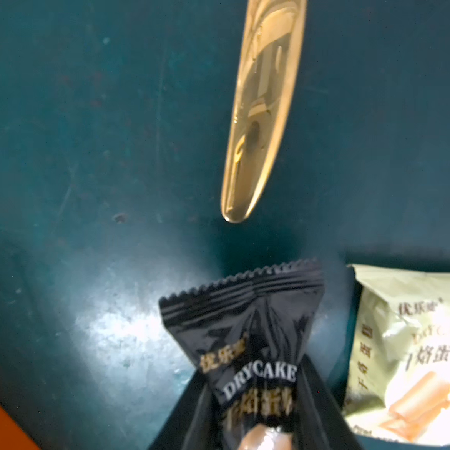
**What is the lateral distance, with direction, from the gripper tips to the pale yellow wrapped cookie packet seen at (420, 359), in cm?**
6.0 centimetres right

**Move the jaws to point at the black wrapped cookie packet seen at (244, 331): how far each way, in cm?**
0.5 centimetres left; 2.8 centimetres up

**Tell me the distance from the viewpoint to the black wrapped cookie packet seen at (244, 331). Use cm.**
7.6 centimetres

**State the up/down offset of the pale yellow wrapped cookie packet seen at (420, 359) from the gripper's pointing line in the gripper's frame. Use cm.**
0.4 centimetres up

